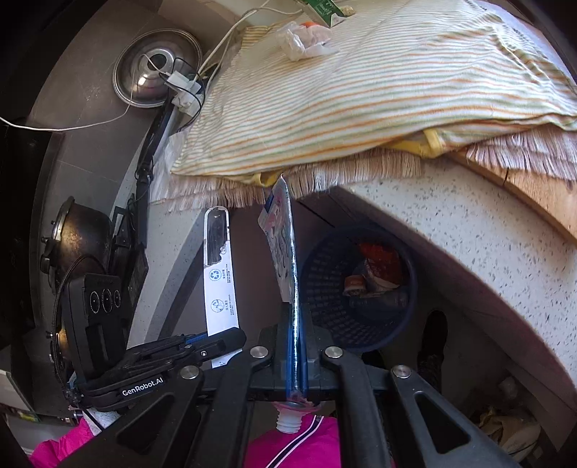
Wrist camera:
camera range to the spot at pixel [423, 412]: 47 mm.
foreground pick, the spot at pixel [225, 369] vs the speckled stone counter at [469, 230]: The spot at pixel [225, 369].
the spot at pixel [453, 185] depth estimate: 118 mm.
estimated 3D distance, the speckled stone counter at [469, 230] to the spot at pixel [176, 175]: 406 mm.
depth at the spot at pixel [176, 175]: 336 mm.
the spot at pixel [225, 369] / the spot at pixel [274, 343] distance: 25 mm.
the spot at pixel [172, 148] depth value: 415 mm.
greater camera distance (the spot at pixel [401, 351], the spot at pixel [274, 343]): The spot at pixel [401, 351].
